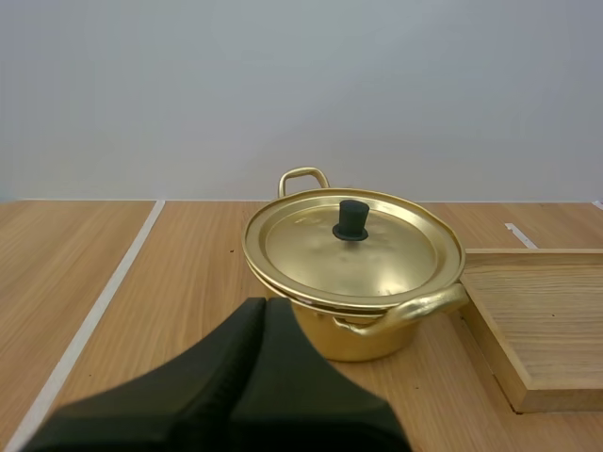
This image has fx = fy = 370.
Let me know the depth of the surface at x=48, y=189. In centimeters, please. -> 47.2 cm.
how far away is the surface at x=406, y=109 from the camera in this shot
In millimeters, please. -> 443 mm.
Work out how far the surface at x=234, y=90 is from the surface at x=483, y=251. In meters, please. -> 0.324 m.
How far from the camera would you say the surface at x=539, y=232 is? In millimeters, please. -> 452 mm.
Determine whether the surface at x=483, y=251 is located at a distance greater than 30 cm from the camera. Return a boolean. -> True
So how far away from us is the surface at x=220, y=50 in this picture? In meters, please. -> 0.398 m.
